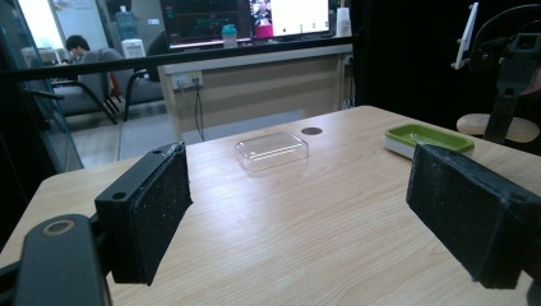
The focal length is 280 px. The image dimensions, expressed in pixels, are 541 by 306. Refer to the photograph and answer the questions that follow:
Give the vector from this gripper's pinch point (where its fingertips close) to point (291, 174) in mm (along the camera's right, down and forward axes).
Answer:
(27, 35, 378)

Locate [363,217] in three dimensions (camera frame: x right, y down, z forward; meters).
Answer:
(0.124, 0.086, 0.371)

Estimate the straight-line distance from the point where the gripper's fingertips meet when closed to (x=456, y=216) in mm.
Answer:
57

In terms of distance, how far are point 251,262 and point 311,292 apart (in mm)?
78

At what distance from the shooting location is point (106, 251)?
6.3 centimetres

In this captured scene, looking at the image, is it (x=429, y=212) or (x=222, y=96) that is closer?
(x=429, y=212)

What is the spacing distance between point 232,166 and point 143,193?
469mm

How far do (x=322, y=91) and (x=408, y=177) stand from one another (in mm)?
1210

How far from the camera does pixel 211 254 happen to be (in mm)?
336

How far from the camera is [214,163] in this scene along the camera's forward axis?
0.554 m

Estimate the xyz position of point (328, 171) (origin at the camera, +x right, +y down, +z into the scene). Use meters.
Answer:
(0.102, 0.032, 0.487)

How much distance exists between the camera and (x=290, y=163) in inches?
20.66

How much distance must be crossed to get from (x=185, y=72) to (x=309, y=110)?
28.11 inches

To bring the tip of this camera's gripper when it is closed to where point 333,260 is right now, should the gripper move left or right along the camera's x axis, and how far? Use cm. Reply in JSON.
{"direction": "right", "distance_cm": 6.1}

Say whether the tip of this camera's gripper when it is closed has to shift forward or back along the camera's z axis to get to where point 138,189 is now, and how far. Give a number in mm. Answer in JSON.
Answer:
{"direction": "back", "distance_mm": 43}

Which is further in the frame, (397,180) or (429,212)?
(397,180)

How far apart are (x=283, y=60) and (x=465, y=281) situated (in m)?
1.316

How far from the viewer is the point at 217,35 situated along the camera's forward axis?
1120 mm

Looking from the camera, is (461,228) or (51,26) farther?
(51,26)

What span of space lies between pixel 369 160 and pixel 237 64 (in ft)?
3.292

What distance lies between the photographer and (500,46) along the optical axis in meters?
0.349

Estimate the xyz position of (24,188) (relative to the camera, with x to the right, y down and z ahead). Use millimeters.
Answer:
(-850, 120, 950)

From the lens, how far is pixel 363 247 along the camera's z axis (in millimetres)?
323

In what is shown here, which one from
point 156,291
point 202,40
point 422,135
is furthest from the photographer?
point 202,40

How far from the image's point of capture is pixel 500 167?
45.7 cm

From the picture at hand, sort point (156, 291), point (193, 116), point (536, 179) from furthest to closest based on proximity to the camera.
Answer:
point (193, 116) → point (536, 179) → point (156, 291)

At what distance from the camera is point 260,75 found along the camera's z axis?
1428 mm
